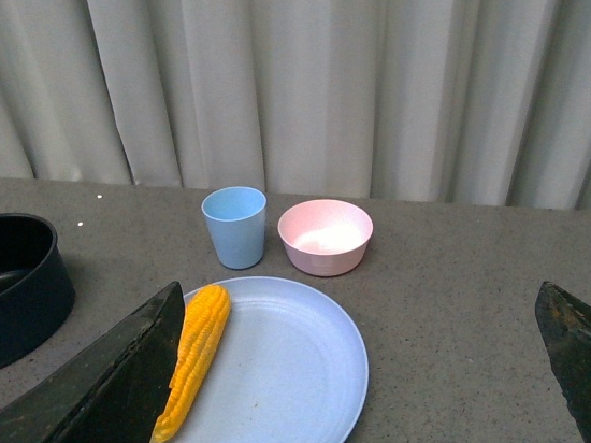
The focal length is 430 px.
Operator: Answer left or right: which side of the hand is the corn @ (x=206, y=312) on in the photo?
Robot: Left.
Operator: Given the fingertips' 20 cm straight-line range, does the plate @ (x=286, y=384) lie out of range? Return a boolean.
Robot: True
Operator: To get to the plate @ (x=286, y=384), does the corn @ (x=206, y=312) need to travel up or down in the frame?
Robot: Down.
